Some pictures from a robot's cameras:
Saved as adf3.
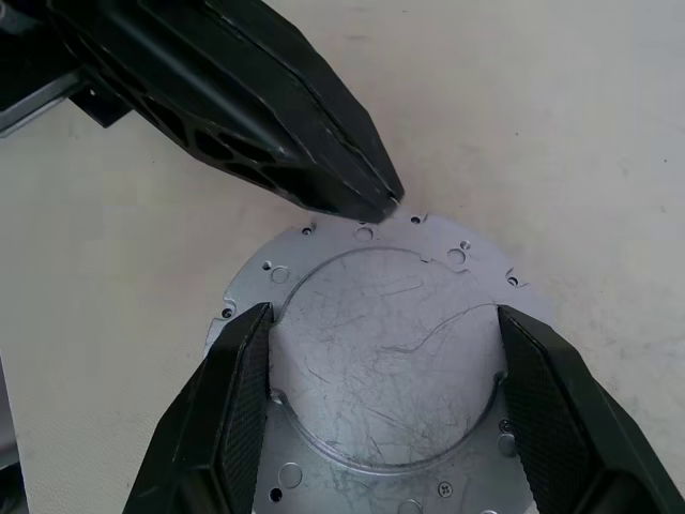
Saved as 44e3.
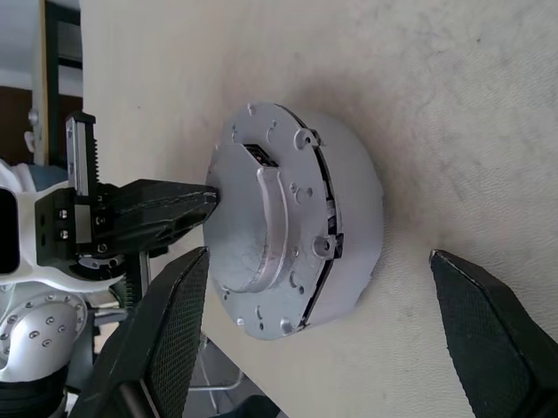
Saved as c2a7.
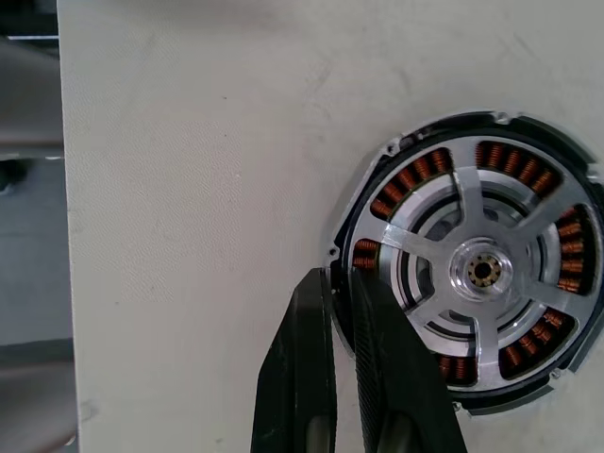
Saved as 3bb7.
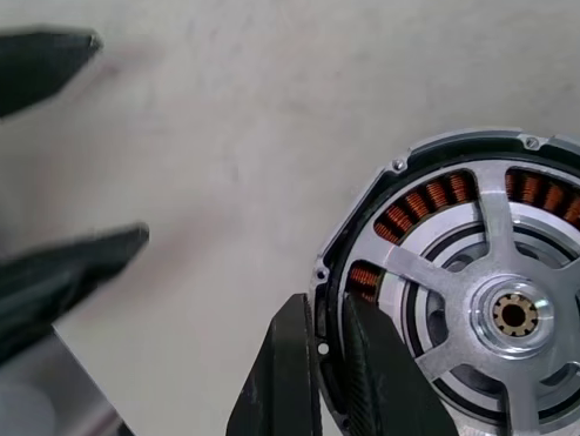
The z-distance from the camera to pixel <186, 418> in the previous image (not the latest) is 0.130 m.
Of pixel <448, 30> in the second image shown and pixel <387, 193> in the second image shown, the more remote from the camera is pixel <387, 193> in the second image shown.
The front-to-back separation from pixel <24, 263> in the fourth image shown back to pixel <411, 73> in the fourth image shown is 0.040 m.
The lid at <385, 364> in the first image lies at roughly 0.095 m from the camera.
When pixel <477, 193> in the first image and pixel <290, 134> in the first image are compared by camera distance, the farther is pixel <477, 193> in the first image.
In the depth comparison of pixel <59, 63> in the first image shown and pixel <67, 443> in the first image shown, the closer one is pixel <59, 63> in the first image shown.
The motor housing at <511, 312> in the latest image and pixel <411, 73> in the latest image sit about 0.092 m from each other.
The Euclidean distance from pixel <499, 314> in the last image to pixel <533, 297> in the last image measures 0.007 m.
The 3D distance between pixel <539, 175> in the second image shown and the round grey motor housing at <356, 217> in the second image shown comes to 0.050 m.
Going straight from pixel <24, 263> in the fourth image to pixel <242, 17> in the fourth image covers 0.116 m.
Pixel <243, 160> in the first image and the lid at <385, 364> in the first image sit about 0.053 m from each other.
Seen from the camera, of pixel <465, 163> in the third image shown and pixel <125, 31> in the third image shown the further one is pixel <125, 31> in the third image shown.
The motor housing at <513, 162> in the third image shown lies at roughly 0.103 m from the camera.
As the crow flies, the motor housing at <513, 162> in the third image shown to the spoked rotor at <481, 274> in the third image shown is 0.032 m.
